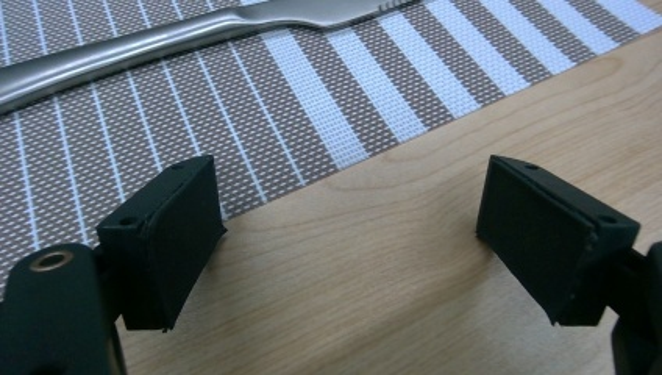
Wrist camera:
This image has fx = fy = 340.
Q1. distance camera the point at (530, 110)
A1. approximately 11.9cm

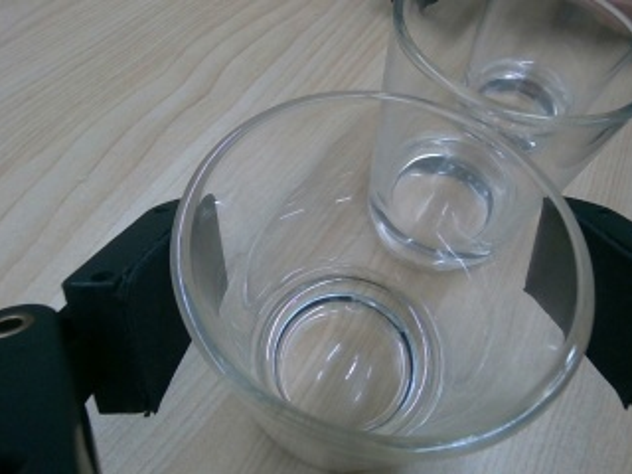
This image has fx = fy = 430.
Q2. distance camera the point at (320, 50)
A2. approximately 24.1cm

